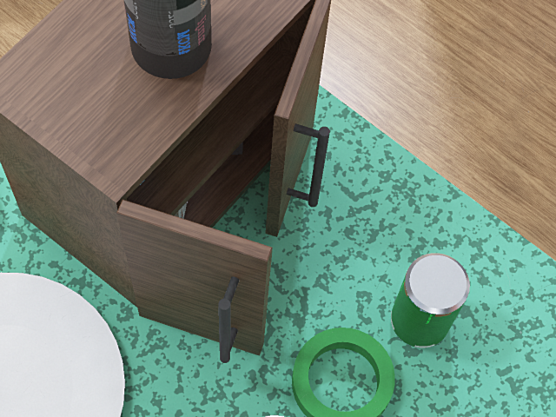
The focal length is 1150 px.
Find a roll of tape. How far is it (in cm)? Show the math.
Pixel: (352, 343)
Endpoints: (293, 372), (393, 372)
Size in the image = 393 - 293 = 100 px
Actual size ≈ 10.7 cm
Depth = focal length × actual size / size in the image = 1150 × 10.7 / 100 = 123.0 cm
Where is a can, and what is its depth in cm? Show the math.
Pixel: (429, 300)
Endpoints: (402, 287), (457, 314)
Size in the image = √((457 - 402)² + (314 - 287)²) = 61 px
Actual size ≈ 6.2 cm
Depth = focal length × actual size / size in the image = 1150 × 6.2 / 61 = 116.9 cm
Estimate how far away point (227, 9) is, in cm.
109.5
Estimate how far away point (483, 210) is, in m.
1.331
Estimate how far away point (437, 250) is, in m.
1.308
